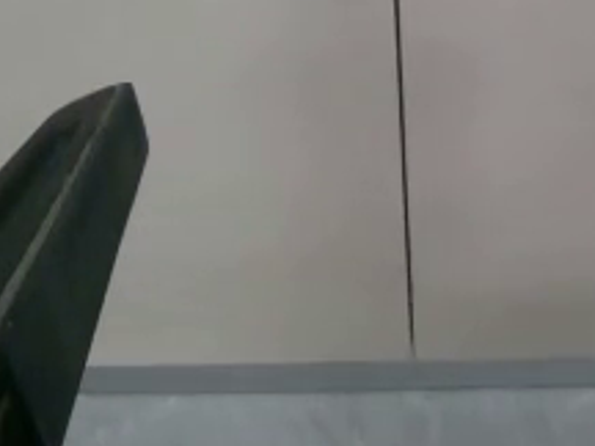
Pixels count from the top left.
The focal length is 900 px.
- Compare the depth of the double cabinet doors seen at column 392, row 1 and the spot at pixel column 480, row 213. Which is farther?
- the spot at pixel column 480, row 213
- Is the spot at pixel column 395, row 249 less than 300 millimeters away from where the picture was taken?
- no
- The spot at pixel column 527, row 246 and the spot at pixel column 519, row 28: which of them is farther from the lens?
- the spot at pixel column 527, row 246
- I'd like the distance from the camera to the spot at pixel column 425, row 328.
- 754 millimeters
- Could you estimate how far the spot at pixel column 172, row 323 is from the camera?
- 768 millimeters
